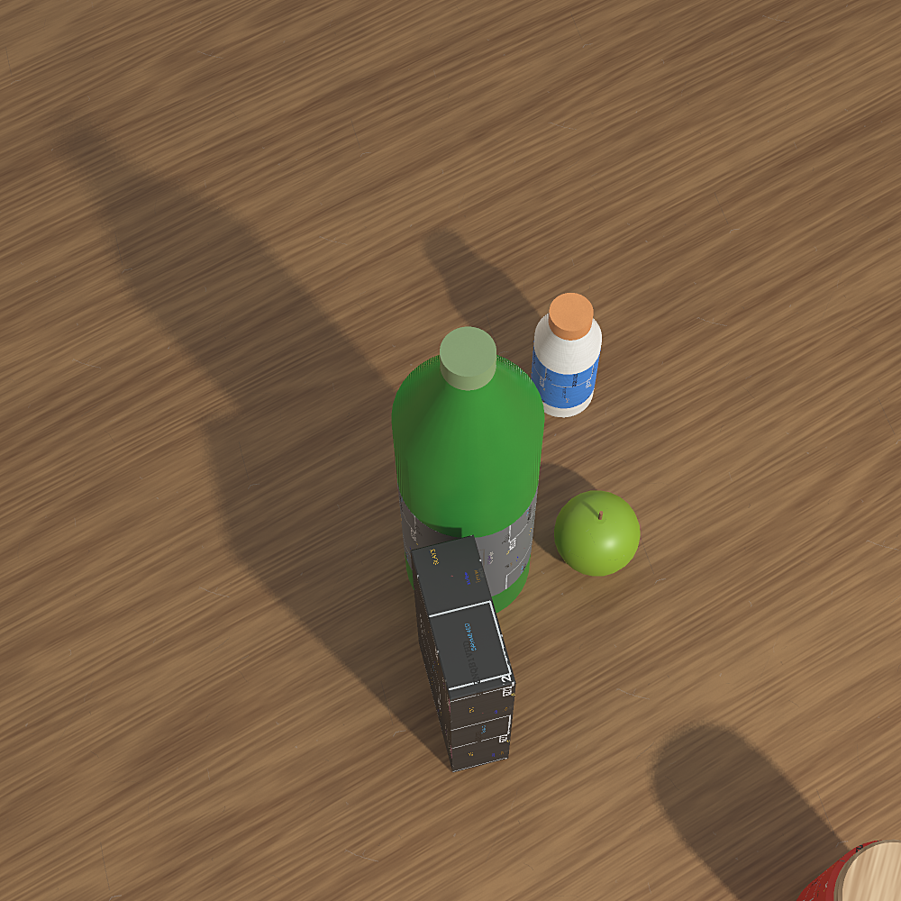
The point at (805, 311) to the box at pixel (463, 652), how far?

18 in or so.

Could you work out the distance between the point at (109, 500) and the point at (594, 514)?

About 14 in apart.

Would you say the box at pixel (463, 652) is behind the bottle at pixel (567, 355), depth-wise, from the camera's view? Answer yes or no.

No

